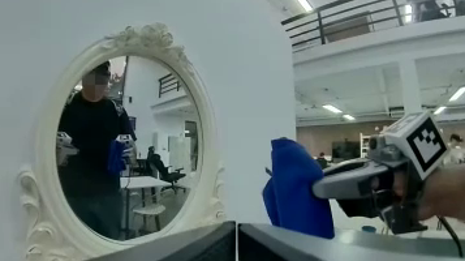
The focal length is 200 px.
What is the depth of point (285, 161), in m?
0.253
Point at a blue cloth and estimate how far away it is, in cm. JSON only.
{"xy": [297, 189], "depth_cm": 24.4}
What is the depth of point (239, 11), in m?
0.950
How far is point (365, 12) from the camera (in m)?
2.643
